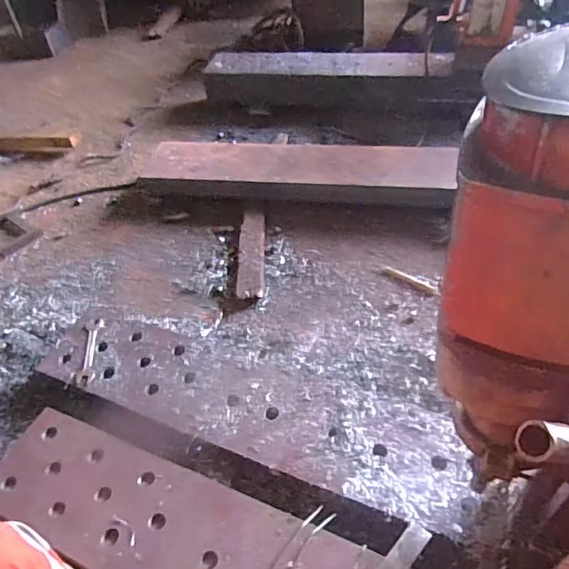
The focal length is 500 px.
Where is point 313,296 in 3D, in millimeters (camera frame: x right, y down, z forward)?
(71, 28, 1222)

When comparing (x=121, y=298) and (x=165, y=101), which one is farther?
(x=165, y=101)

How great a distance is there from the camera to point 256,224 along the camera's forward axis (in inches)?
54.87

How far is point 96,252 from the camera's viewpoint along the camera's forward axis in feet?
4.540

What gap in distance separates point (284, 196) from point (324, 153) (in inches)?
6.56

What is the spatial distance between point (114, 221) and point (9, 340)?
471 mm

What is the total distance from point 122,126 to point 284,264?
991 millimetres

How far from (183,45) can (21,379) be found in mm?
1872

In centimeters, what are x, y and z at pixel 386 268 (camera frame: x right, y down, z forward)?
(25.6, -3.9, 126.2)

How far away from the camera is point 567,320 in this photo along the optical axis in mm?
348

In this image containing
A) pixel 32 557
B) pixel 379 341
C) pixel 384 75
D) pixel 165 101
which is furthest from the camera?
pixel 165 101

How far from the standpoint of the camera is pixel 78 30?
2.464 meters

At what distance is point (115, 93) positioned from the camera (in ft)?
6.687

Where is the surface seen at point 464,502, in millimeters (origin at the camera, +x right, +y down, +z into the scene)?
(274, 332, 767)

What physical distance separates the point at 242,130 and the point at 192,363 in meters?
1.034

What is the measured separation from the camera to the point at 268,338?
3.706 feet

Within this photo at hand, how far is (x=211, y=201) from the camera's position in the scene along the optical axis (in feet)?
4.694

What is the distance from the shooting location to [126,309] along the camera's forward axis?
3.980 feet

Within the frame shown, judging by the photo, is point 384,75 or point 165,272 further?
point 384,75

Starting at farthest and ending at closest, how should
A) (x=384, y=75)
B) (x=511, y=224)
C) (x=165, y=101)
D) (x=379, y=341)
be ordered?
(x=165, y=101) > (x=384, y=75) > (x=379, y=341) > (x=511, y=224)

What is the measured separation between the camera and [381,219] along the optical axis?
1.405m

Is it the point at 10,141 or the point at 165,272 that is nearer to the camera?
the point at 165,272

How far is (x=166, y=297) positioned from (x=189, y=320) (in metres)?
0.110
